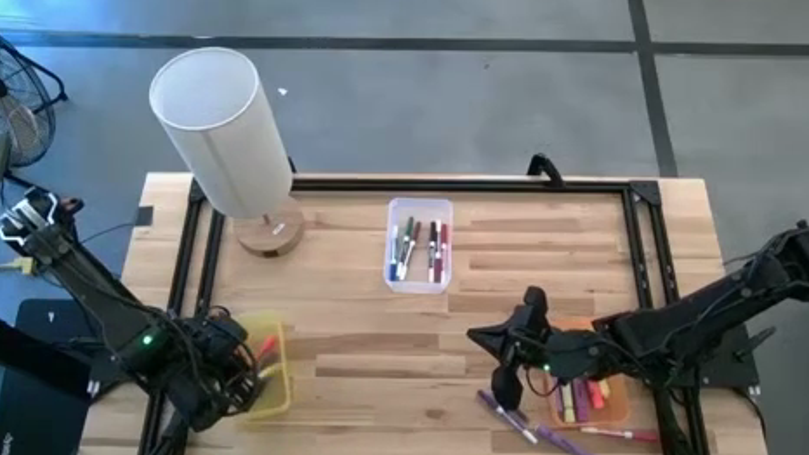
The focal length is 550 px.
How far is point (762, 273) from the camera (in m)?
0.675
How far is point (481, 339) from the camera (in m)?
0.844
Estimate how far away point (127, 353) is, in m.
0.693
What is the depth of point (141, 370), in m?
0.703
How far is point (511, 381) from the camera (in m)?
0.772
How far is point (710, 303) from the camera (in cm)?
70.4
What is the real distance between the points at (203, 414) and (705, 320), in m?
0.666
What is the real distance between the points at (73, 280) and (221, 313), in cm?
20.9
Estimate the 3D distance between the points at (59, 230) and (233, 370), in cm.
31.0
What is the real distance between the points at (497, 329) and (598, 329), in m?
0.156
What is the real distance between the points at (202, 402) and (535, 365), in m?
0.460
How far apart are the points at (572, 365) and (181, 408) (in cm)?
51.1
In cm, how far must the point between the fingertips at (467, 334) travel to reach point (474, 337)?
2.0
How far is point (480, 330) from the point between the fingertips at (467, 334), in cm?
2.3
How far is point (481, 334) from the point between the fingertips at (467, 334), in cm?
2.4
